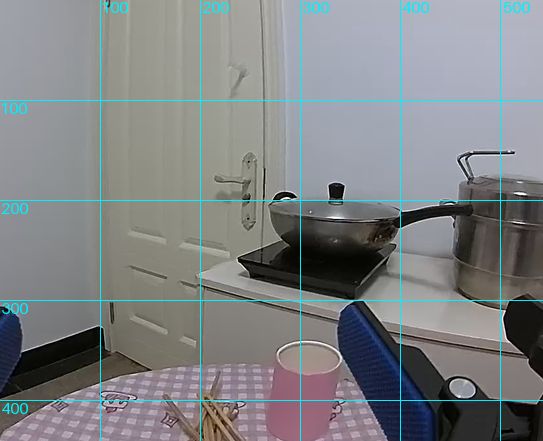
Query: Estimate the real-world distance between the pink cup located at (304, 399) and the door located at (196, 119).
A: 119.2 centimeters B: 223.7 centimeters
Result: A
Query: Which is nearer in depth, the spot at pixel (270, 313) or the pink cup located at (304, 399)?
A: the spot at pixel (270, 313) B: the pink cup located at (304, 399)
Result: B
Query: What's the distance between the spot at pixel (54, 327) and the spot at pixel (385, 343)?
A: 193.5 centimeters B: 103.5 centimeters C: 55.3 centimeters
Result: A
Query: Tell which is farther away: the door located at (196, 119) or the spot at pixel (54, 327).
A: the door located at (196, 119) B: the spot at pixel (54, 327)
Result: B
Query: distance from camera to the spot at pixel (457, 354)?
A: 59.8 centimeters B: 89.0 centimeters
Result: A
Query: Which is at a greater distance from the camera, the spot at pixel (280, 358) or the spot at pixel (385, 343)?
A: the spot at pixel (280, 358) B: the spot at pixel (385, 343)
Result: A
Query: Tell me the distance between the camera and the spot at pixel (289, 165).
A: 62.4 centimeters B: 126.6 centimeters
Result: B
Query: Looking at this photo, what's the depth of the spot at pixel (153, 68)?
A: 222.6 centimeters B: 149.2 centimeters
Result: B
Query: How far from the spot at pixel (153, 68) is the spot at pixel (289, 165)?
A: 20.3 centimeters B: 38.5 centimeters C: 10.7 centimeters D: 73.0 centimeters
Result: D
